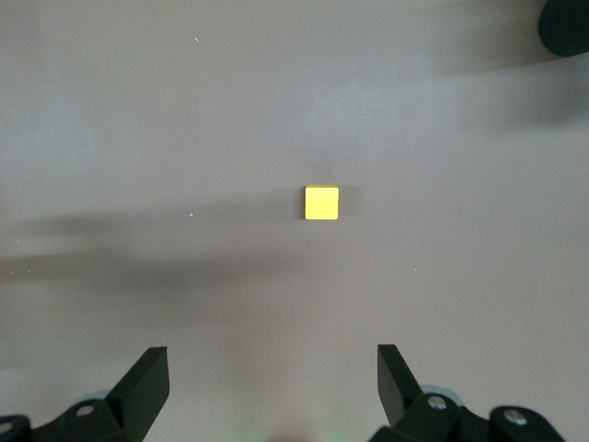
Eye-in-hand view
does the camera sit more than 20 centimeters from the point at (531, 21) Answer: yes
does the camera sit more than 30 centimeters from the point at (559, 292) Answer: yes
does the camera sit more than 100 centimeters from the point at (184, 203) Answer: no
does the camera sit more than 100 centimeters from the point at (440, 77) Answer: no
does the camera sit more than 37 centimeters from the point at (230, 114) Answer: yes
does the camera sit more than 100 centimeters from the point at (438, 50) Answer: no
